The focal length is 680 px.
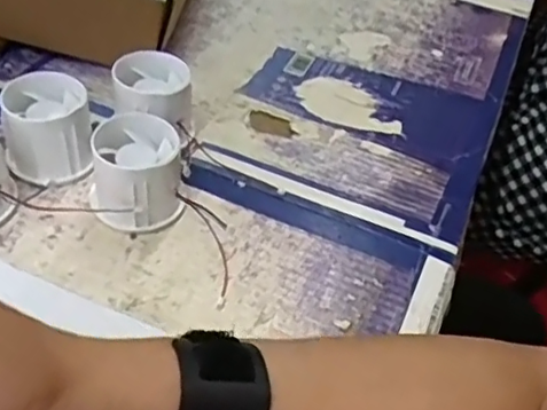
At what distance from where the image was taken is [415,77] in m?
0.57

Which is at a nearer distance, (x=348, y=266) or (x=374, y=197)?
(x=348, y=266)

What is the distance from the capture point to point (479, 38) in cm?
61.9

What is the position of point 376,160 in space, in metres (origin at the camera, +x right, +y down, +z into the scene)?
(0.073, -0.031, 0.480)

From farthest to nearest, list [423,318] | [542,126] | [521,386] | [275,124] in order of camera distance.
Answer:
[542,126]
[275,124]
[423,318]
[521,386]

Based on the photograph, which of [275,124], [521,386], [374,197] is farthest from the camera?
[275,124]

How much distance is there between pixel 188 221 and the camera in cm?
41.9

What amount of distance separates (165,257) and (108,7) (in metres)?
0.20

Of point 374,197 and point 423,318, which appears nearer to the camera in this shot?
point 423,318

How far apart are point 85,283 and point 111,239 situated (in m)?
0.04

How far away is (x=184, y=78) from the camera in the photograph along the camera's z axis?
0.46 m

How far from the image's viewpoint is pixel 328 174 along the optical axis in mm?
467

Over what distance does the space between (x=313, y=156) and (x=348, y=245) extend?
3.27 inches

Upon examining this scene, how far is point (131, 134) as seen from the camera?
41.4cm

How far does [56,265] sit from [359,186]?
204 millimetres

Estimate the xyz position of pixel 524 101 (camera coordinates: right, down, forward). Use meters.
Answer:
(0.276, -0.114, 0.743)

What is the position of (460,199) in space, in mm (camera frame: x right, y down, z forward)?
(128, -4, 464)

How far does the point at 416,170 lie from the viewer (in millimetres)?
476

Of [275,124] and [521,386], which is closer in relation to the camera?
[521,386]

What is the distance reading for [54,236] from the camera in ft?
1.31

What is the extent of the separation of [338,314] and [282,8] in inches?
13.51

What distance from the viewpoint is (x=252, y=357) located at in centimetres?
26.8

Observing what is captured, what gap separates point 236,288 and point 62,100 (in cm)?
16.7
